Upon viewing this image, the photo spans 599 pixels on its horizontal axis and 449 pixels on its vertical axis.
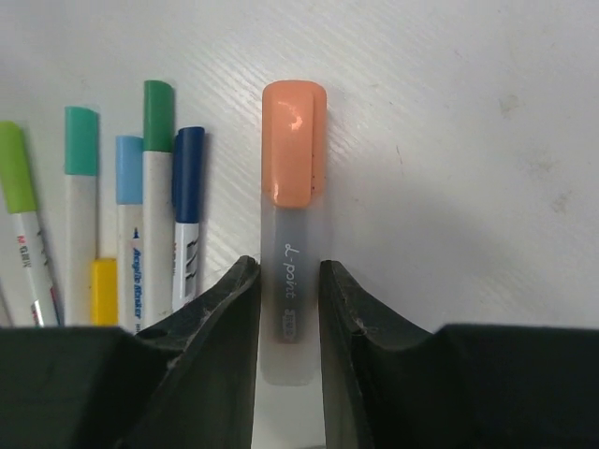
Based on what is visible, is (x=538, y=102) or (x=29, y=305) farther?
(x=29, y=305)

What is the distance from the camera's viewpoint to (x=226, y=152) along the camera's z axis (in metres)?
0.164

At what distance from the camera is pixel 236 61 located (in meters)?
0.160

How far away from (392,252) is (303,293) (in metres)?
0.045

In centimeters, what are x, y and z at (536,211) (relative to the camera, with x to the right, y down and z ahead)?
(10.2, -0.4, 15.4)

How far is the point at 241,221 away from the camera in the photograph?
166 millimetres

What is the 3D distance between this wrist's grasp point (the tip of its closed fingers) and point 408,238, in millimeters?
54

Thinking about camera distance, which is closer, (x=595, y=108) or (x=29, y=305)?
(x=595, y=108)

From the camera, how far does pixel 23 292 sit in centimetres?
17.9

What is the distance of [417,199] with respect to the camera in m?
0.158

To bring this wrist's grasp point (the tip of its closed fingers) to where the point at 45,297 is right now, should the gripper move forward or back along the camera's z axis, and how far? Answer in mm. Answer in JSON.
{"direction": "forward", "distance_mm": 23}

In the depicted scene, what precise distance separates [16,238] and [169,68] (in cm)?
11.1

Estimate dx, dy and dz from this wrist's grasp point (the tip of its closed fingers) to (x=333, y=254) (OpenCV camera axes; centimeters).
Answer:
(1.9, -0.4, 1.5)

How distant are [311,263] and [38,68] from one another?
0.154m

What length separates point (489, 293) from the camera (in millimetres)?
159

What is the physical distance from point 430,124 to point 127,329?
0.162 metres

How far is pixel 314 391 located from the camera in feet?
0.560

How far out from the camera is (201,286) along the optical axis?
0.561 feet

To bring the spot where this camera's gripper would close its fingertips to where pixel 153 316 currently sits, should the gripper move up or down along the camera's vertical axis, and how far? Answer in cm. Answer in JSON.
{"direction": "down", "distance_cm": 2.4}

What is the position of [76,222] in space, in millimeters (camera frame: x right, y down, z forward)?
(-102, 0, 169)

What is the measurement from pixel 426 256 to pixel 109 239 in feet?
0.479

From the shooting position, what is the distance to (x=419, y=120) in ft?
0.508

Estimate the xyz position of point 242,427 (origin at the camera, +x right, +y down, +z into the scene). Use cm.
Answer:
(-1.4, 5.2, 9.2)
